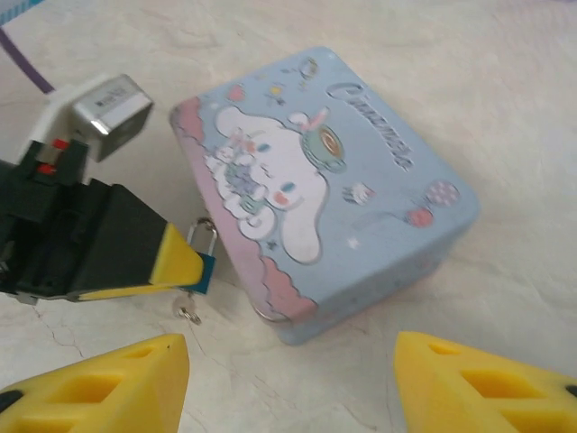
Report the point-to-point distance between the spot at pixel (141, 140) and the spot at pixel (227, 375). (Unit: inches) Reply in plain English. 9.3 inches or so.
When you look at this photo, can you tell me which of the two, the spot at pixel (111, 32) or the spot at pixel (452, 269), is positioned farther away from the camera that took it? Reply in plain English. The spot at pixel (111, 32) is further.
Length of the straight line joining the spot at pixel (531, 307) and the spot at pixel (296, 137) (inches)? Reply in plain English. Estimated: 7.3 inches.
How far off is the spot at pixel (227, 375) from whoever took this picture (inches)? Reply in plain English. 8.9 inches, roughly.
